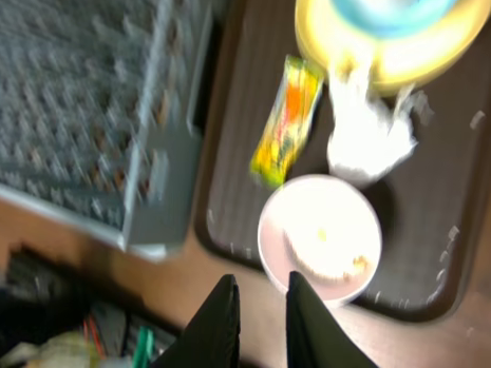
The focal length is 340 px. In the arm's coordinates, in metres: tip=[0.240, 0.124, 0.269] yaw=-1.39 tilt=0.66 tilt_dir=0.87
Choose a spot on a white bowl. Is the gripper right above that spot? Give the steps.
White bowl: at (318, 197)
Going straight down, the gripper lands at: (374, 231)
Offset right in the image ≈ -0.056 m
Offset up in the image ≈ 0.031 m
Image right, in the arm's axes = (cos(yaw), sin(yaw)) = (cos(-1.39), sin(-1.39)) = (0.180, -0.984)
Image up, in the arm's axes = (-sin(yaw), cos(yaw)) = (0.984, 0.180)
Move = offset right · image right + offset up · image up = -0.056 · (0.180, -0.984) + 0.031 · (0.984, 0.180) = (0.020, 0.061) m
Target = tip + move = (0.240, 0.124) + (0.020, 0.061) = (0.260, 0.185) m
Length of the move = √(0.020² + 0.061²) = 0.064 m
Lined up (within 0.02 m)? 0.064 ≥ 0.02, so no
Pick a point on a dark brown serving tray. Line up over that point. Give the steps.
Dark brown serving tray: at (429, 198)
Going straight down, the gripper lands at: (374, 231)
Offset right in the image ≈ 0.046 m
Offset up in the image ≈ 0.030 m
Image right, in the arm's axes = (cos(yaw), sin(yaw)) = (cos(-1.39), sin(-1.39)) = (0.180, -0.984)
Image up, in the arm's axes = (-sin(yaw), cos(yaw)) = (0.984, 0.180)
Move = offset right · image right + offset up · image up = 0.046 · (0.180, -0.984) + 0.030 · (0.984, 0.180) = (0.038, -0.040) m
Target = tip + move = (0.240, 0.124) + (0.038, -0.040) = (0.278, 0.084) m
Length of the move = √(0.038² + (-0.040)²) = 0.055 m
Lined up already (within 0.02 m)? 0.055 ≥ 0.02, so no
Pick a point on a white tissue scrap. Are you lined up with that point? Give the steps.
White tissue scrap: at (372, 141)
Going straight down, the gripper lands at: (374, 231)
Offset right in the image ≈ -0.001 m
Offset up in the image ≈ 0.083 m
Image right, in the arm's axes = (cos(yaw), sin(yaw)) = (cos(-1.39), sin(-1.39)) = (0.180, -0.984)
Image up, in the arm's axes = (-sin(yaw), cos(yaw)) = (0.984, 0.180)
Move = offset right · image right + offset up · image up = -0.001 · (0.180, -0.984) + 0.083 · (0.984, 0.180) = (0.081, 0.016) m
Target = tip + move = (0.240, 0.124) + (0.081, 0.016) = (0.321, 0.140) m
Length of the move = √(0.081² + 0.016²) = 0.083 m
Lined up (within 0.02 m)? 0.083 ≥ 0.02, so no
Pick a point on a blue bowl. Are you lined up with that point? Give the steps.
Blue bowl: at (391, 24)
Going straight down, the gripper lands at: (374, 231)
Offset right in the image ≈ 0.019 m
Offset up in the image ≈ 0.188 m
Image right, in the arm's axes = (cos(yaw), sin(yaw)) = (cos(-1.39), sin(-1.39)) = (0.180, -0.984)
Image up, in the arm's axes = (-sin(yaw), cos(yaw)) = (0.984, 0.180)
Move = offset right · image right + offset up · image up = 0.019 · (0.180, -0.984) + 0.188 · (0.984, 0.180) = (0.188, 0.015) m
Target = tip + move = (0.240, 0.124) + (0.188, 0.015) = (0.428, 0.139) m
Length of the move = √(0.188² + 0.015²) = 0.189 m
Lined up (within 0.02 m)? 0.189 ≥ 0.02, so no
